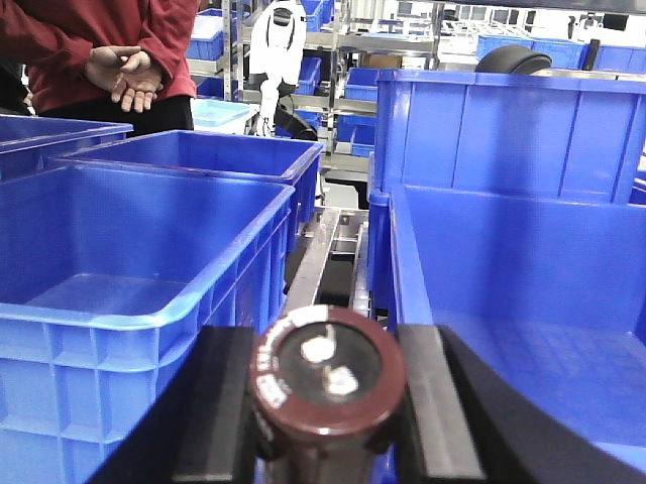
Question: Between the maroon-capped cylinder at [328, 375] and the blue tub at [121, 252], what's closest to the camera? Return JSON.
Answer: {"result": "maroon-capped cylinder"}

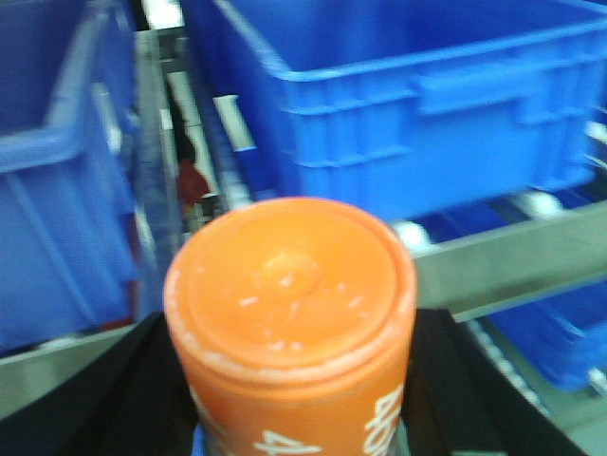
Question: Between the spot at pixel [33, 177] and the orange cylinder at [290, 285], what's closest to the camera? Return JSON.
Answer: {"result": "orange cylinder at [290, 285]"}

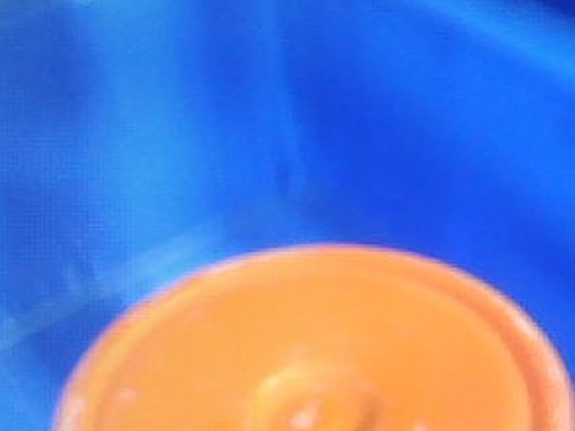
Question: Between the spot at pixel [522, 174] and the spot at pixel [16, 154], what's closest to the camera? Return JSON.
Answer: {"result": "spot at pixel [522, 174]"}

